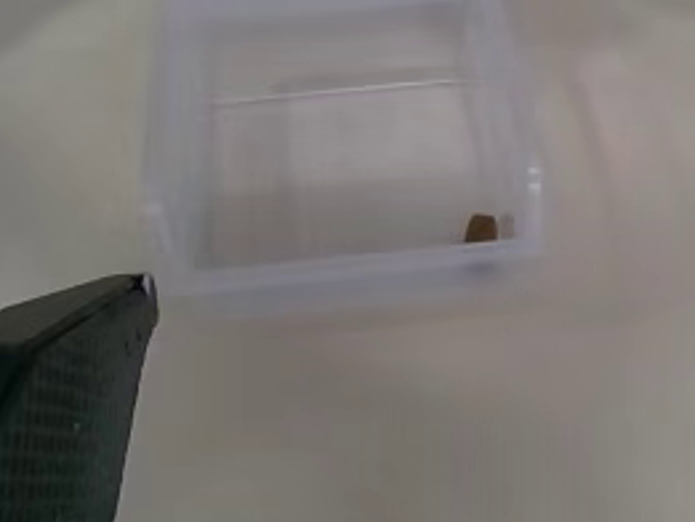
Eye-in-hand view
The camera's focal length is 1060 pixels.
Prompt: How far off is the point at (67, 339) from whoever took this picture (cm)?
Response: About 8.3 cm.

Prompt: Depth of the point at (398, 41) from the viewer (cm)?
Response: About 36.7 cm.

Prompt: Range to the point at (62, 334) (cm)?
Response: About 8.2 cm.

Prompt: Quick one: depth of the point at (579, 102) (cm)?
Response: About 34.7 cm.

Prompt: Can you tell how far the point at (51, 347) is from the camera (cm)?
Response: About 8.0 cm.

Prompt: Guess how far the point at (315, 211) is from the lens. In cm, please.
Response: About 31.9 cm.

